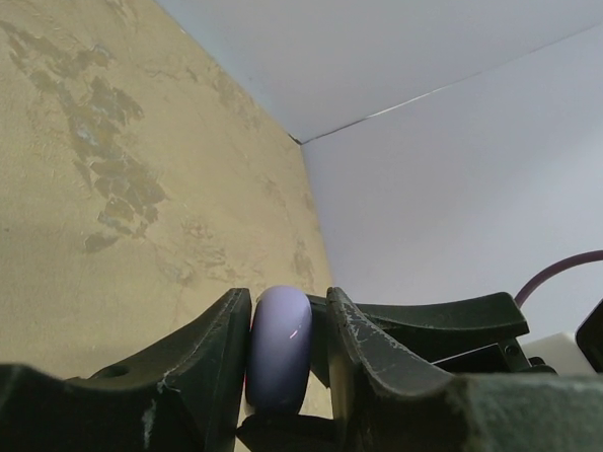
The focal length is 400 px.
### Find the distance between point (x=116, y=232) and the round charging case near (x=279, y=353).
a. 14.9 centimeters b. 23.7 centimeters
b

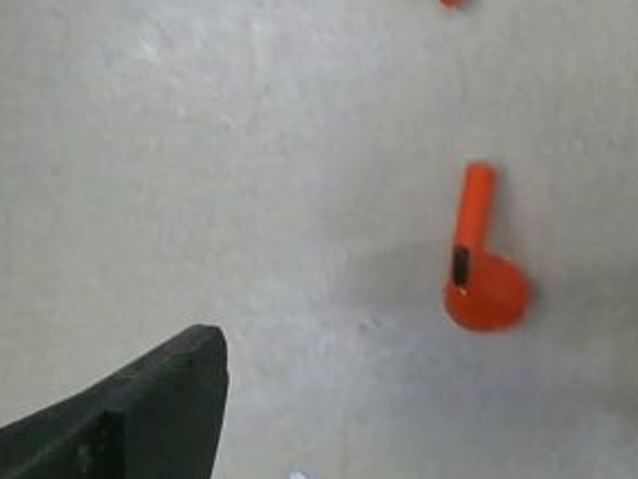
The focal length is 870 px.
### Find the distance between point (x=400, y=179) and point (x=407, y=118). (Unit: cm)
1.2 centimeters.

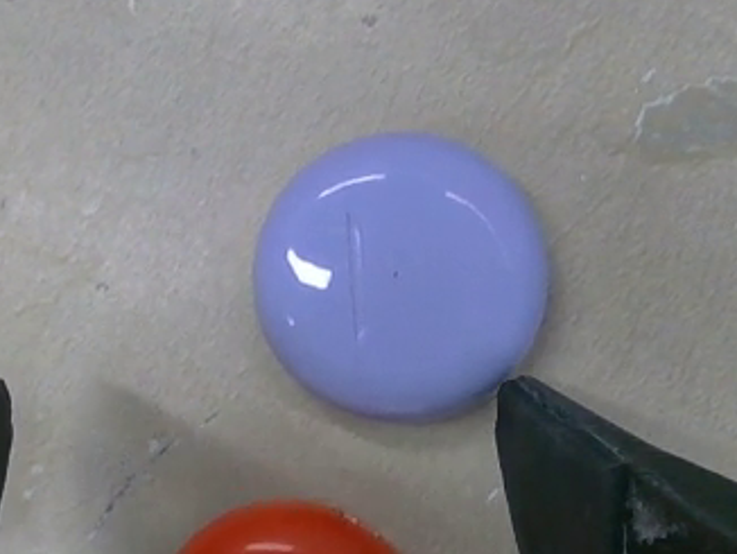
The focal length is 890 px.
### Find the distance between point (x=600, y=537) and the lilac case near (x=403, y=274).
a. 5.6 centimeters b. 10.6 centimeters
a

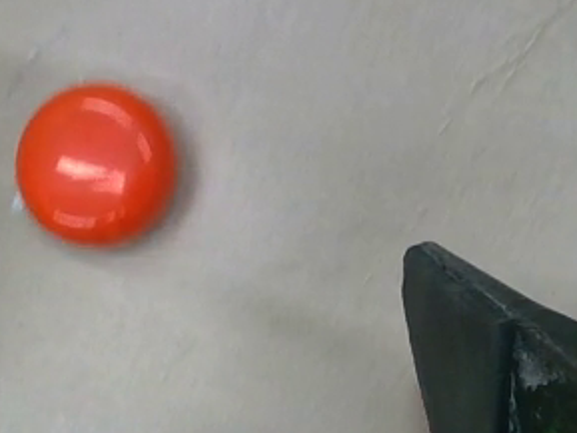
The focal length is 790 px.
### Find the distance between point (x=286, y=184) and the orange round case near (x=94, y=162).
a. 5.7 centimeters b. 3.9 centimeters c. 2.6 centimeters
a

